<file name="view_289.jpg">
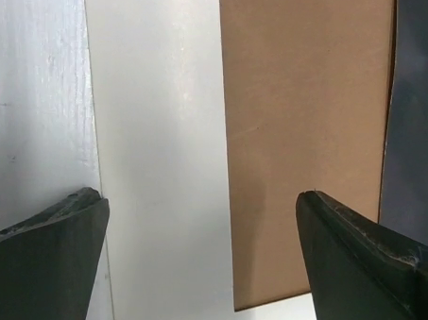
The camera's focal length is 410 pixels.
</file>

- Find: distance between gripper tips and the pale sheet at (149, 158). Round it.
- 1 in
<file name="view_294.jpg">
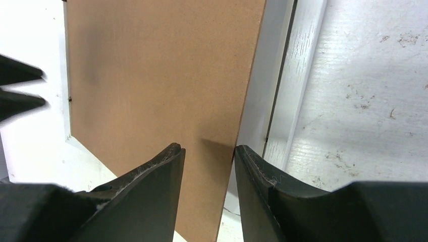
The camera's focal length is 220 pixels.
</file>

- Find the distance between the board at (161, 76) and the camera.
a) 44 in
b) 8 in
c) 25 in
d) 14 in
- b) 8 in
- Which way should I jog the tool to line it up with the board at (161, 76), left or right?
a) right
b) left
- b) left
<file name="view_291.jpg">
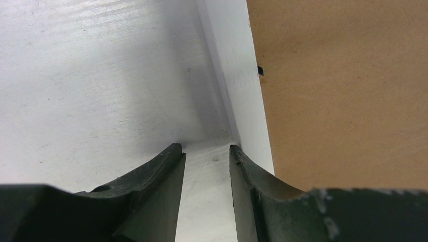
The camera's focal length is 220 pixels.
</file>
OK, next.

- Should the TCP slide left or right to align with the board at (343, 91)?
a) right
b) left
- a) right
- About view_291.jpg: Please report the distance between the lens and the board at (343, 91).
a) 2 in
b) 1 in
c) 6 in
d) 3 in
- c) 6 in
